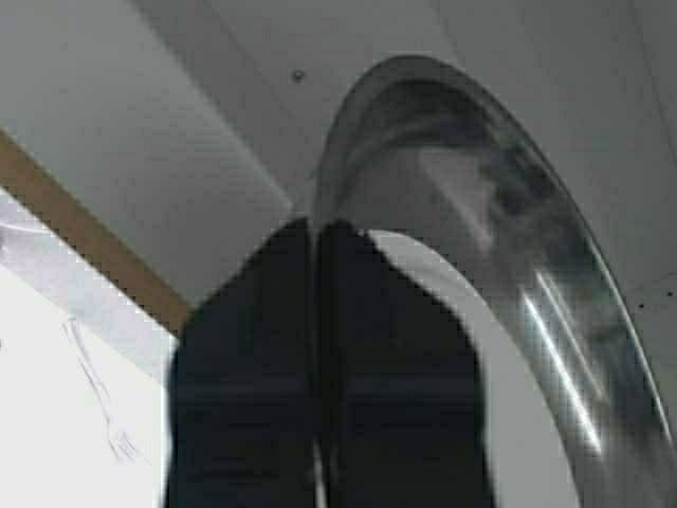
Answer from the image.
What distance is there between point [40, 433] and point [58, 485]?
[a] 4.9 cm
[b] 9.8 cm
[a] 4.9 cm
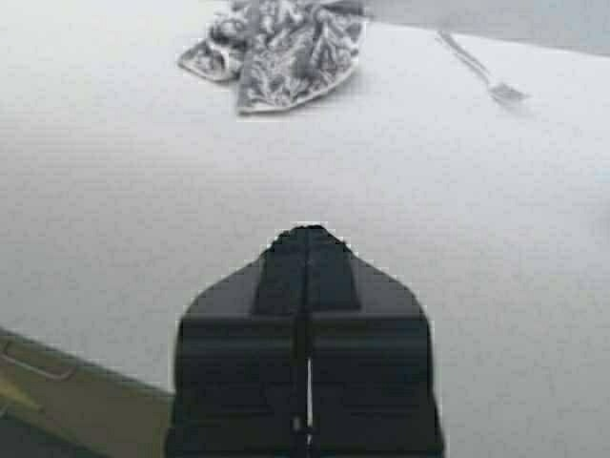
What distance is there between point [281, 218] and point [528, 223]?
[a] 52.6 cm
[b] 24.8 cm
[b] 24.8 cm
